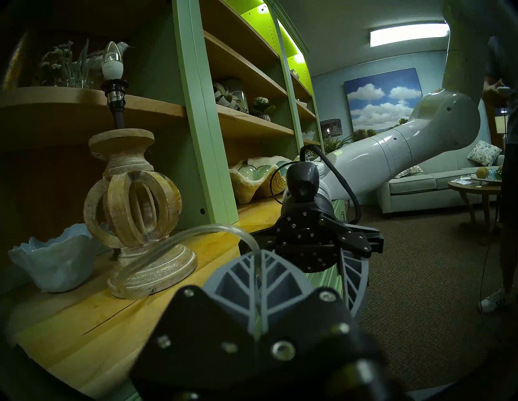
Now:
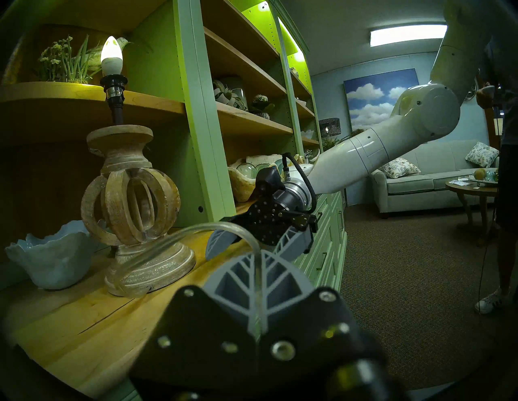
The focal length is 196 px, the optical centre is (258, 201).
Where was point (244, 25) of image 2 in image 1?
[244, 28]
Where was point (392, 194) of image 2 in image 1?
[394, 194]
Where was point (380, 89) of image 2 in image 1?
[381, 89]
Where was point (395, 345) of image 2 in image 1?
[399, 345]
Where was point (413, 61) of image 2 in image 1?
[414, 61]
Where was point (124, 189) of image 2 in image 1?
[126, 192]
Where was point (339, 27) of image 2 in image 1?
[339, 28]
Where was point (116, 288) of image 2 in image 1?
[118, 290]
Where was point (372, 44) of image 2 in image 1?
[372, 45]
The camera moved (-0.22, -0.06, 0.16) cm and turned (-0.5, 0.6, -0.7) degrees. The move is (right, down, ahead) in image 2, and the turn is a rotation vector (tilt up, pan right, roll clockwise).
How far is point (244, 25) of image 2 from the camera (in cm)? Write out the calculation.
Same point in image 1: (244, 28)
Lens distortion: too large to triangulate
Depth ≈ 83.4 cm
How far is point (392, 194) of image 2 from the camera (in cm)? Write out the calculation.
Same point in image 1: (394, 194)
Lens distortion: too large to triangulate
Depth ≈ 236.2 cm
